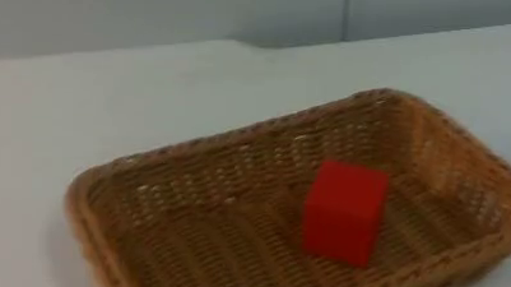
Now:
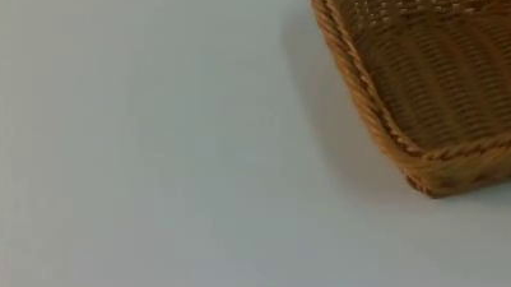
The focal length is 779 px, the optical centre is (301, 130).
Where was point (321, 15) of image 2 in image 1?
[77, 225]
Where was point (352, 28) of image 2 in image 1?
[114, 231]
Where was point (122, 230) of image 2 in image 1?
out of view
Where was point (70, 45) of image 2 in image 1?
out of view
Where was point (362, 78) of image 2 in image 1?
[120, 286]
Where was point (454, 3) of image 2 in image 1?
[214, 195]
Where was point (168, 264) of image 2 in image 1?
out of view
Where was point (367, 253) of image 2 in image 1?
out of view
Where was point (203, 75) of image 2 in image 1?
out of view
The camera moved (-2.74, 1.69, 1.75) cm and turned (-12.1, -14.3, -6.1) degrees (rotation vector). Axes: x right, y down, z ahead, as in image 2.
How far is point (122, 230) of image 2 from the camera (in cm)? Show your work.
Match in image 1: out of view, so can't triangulate
Depth: about 47.0 cm
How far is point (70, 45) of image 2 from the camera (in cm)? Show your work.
Match in image 1: out of view, so can't triangulate
Depth: about 57.8 cm
